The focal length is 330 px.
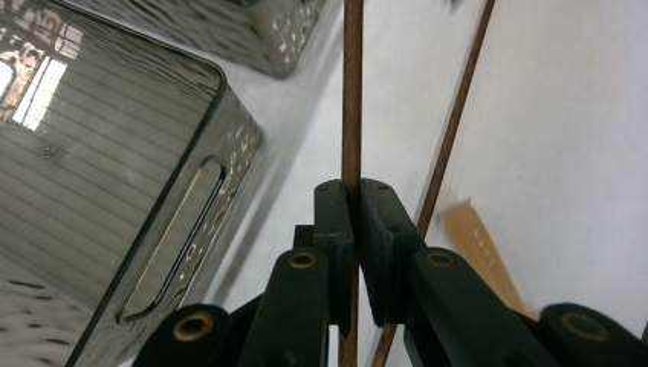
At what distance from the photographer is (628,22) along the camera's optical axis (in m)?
0.203

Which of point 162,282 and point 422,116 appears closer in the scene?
point 162,282

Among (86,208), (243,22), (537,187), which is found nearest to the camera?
(243,22)

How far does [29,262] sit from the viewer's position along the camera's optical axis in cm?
21.3

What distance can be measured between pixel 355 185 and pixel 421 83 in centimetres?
14.4

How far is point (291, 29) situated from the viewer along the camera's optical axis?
18.5 cm

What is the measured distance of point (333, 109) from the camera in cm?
21.3

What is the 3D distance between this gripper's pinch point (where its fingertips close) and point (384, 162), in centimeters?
9.8

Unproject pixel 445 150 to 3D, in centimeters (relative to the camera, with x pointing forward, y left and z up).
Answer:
(20.2, -7.4, 2.0)

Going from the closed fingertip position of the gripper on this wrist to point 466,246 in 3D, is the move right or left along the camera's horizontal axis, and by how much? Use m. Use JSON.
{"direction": "right", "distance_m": 0.068}

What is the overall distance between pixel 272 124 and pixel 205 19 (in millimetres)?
70

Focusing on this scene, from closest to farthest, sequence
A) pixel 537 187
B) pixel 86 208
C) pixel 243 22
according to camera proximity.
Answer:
pixel 243 22 → pixel 537 187 → pixel 86 208

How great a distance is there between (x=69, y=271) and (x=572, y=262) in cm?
30.4

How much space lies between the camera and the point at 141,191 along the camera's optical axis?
0.699ft

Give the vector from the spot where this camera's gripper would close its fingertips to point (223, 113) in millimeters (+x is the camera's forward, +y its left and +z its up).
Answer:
(33, 54, 38)

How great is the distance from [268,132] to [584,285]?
0.205 m

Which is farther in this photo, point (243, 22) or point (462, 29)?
point (462, 29)

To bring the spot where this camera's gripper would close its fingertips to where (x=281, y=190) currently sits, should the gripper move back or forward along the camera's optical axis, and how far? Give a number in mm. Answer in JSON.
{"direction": "forward", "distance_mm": 94}

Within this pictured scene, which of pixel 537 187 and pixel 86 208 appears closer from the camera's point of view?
pixel 537 187

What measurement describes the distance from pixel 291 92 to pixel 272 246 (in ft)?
0.327

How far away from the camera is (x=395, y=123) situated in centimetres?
20.8

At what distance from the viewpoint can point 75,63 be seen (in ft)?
0.753

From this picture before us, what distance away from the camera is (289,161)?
0.210 m

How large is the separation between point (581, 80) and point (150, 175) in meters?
0.276

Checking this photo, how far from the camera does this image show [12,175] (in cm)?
22.2

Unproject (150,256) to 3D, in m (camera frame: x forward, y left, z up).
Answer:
(0.141, 0.074, -0.031)

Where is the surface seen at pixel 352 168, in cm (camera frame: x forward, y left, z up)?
(9.2, -0.8, 0.4)
